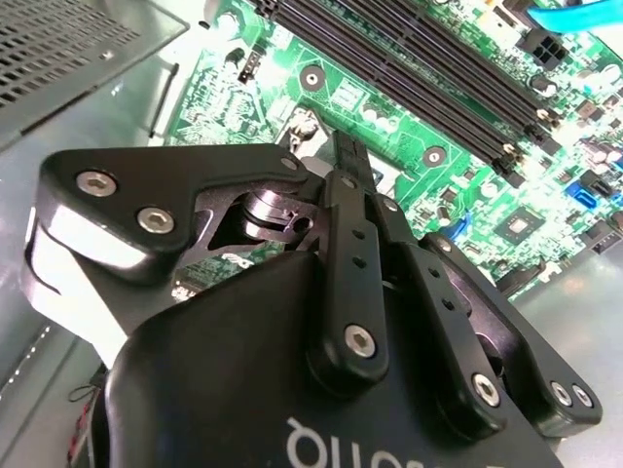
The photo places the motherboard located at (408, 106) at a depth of 0.183 metres.
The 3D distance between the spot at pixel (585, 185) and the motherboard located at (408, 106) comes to 0.110 metres.
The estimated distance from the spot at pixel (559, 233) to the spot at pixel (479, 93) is 0.111 metres.
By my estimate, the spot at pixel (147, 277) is 0.074 metres from the camera.
